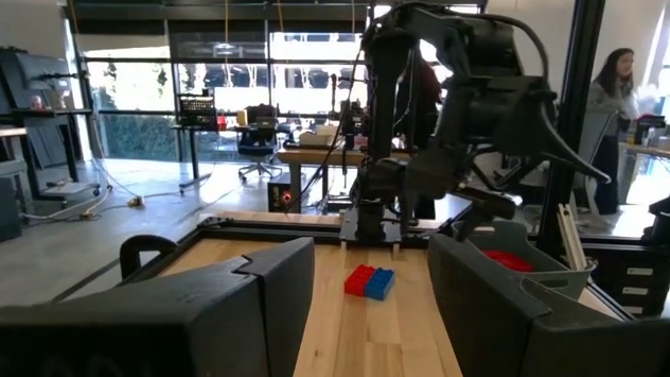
For this image, determine the depth of the surface at [299, 263]. Give it in meters. Reply in plain English. -> From the lens, the surface at [299, 263] is about 0.09 m away.
From this vantage point, how far off is the surface at [127, 233]? Give it in meters. Reply in plain English. -> As far as I can tell, the surface at [127, 233] is 2.88 m from the camera.
Can you tell how far the surface at [110, 217] is from the camera? Give it in meters. Reply in plain English. -> As far as I can tell, the surface at [110, 217] is 3.26 m from the camera.
Q: distance between the surface at [651, 81] and the surface at [116, 118]? Give it in meters. Reply in plain English. -> The distance separating the surface at [651, 81] and the surface at [116, 118] is roughly 6.39 m.
